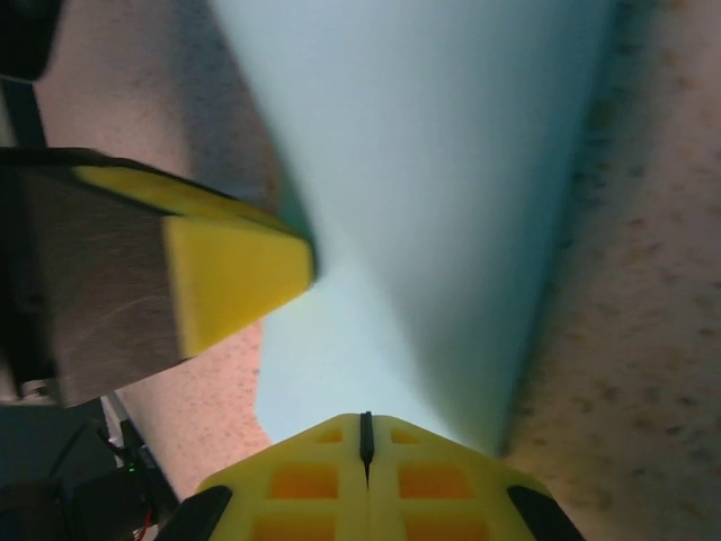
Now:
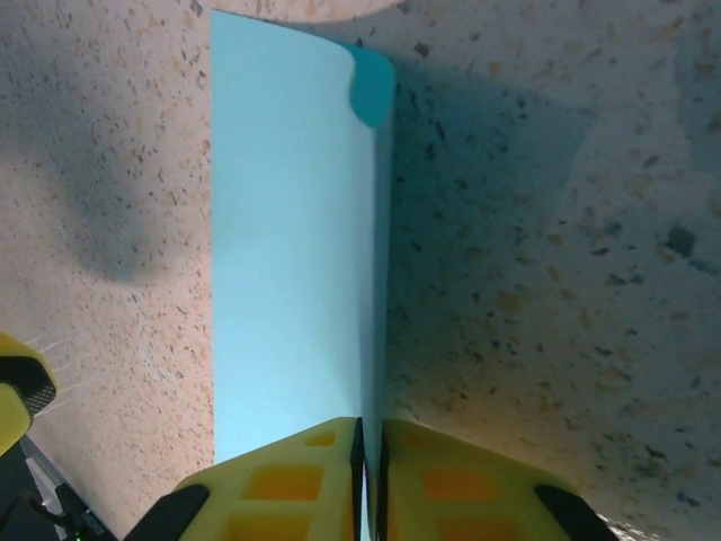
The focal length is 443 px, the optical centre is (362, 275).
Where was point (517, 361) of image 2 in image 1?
[604, 195]
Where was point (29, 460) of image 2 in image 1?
[103, 397]
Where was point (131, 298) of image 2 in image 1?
hidden
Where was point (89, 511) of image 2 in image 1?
[144, 446]
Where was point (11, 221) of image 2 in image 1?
[111, 151]
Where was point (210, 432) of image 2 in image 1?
[254, 347]
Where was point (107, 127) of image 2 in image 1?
[195, 23]
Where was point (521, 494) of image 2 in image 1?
on the gripper
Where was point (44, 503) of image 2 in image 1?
[111, 439]
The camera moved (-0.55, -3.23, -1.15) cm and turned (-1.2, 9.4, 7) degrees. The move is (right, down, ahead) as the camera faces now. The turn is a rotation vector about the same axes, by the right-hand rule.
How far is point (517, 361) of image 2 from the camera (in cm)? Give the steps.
Match in image 1: (604, 195)
Lens distortion: small
Corrected for the turn = (604, 195) rotated by (1.2, -9.4, -7) degrees = (507, 168)
Shift in y = 168 − 361 = -193 px
Pixels from centre = 168 − 275 = -107 px
Depth = (focal length × move down − pixels from centre × move ahead) / shift = (443 × (-3.23) − (-107) × (-1.15)) / (-193) = (-1430.89 − 123.05) / (-193) = -1553.94 / (-193) = 8.1 cm
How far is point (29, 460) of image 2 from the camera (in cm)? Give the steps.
Match in image 1: (103, 397)
Lens distortion: small
Corrected for the turn = (103, 397) rotated by (1.2, -9.4, -7) degrees = (16, 440)
Shift in y = 440 − 460 = -20 px
Pixels from centre = 440 − 275 = 165 px
Depth = (focal length × move down − pixels from centre × move ahead) / shift = (443 × (-3.23) − 165 × (-1.15)) / (-20) = (-1430.89 − (-189.75)) / (-20) = -1241.14 / (-20) = 62.1 cm
